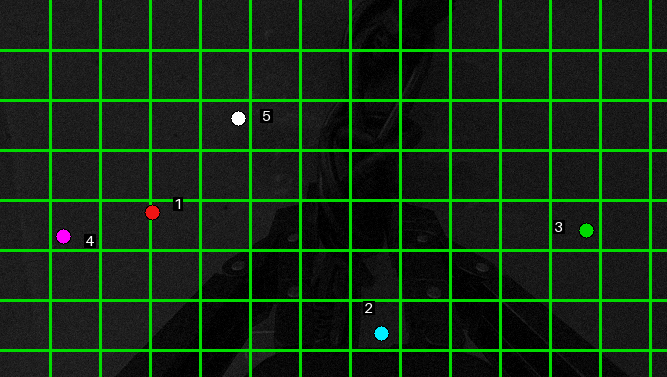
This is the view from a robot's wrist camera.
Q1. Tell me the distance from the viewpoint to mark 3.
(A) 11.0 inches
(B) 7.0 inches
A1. B

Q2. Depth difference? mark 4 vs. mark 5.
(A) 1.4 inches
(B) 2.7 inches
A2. A

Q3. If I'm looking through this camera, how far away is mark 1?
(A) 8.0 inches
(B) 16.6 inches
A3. A

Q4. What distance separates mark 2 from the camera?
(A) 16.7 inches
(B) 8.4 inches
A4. B

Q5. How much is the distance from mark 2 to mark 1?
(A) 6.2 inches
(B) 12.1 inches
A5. A

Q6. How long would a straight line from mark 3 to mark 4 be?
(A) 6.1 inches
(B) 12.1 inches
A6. B

